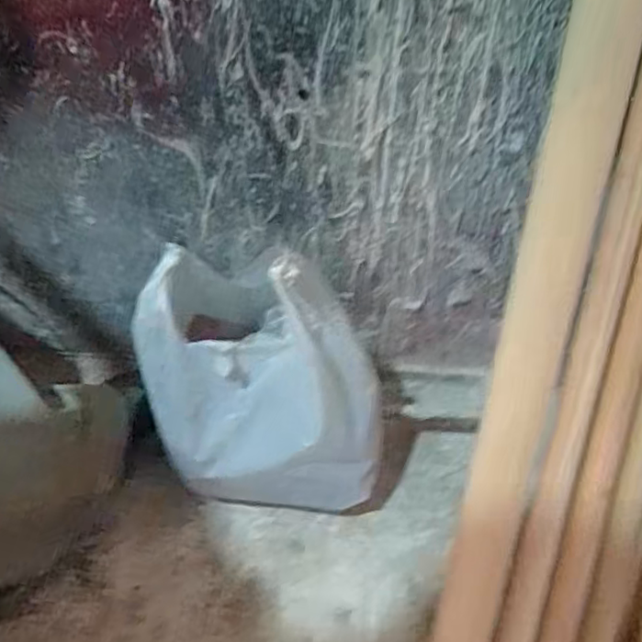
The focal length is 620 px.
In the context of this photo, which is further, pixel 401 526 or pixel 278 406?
pixel 401 526

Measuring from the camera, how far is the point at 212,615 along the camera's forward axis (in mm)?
506

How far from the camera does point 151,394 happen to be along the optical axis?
505 mm

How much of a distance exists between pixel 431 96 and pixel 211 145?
17.8 cm

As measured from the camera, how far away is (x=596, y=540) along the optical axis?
0.410 m

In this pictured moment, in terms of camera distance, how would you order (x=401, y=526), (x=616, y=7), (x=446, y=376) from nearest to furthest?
(x=616, y=7) < (x=401, y=526) < (x=446, y=376)

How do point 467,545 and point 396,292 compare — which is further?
point 396,292

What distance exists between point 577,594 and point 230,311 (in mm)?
355

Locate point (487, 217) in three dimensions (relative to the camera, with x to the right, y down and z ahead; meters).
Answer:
(0.142, -0.089, 0.521)

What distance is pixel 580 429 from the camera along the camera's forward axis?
1.305 ft

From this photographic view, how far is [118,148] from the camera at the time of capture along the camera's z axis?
1.665ft

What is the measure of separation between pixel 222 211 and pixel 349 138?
135mm

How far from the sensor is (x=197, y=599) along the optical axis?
20.24 inches

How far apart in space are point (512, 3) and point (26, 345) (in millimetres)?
568

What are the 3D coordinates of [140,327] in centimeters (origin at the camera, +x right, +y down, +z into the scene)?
(-13.9, 0.4, 48.2)

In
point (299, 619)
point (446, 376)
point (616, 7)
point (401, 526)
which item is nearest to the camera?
point (616, 7)

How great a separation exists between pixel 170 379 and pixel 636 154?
36.3 centimetres

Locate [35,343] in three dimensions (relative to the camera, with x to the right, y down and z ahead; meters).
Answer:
(-0.304, 0.024, 0.672)

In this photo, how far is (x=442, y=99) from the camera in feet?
1.459

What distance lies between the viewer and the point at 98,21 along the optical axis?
437 mm

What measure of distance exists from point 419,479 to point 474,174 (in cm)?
28.6

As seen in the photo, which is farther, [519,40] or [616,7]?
[519,40]

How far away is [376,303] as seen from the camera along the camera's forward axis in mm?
596
